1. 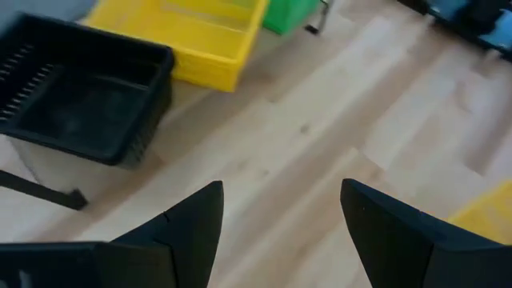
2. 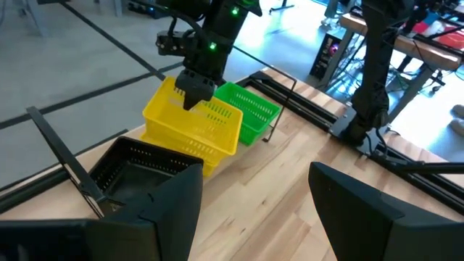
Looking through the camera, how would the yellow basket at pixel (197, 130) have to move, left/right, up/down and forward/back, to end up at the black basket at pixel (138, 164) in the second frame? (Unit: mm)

left: 102 millimetres, then down: 64 millimetres, then back: 56 millimetres

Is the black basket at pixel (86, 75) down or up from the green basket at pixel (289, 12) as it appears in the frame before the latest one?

down

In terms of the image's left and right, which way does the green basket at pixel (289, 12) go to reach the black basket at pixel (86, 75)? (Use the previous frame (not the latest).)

left

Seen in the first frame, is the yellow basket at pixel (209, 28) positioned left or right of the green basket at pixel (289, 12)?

left

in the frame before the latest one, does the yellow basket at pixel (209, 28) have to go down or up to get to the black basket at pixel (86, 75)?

down

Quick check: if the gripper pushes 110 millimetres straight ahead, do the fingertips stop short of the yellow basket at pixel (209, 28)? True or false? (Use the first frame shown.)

true

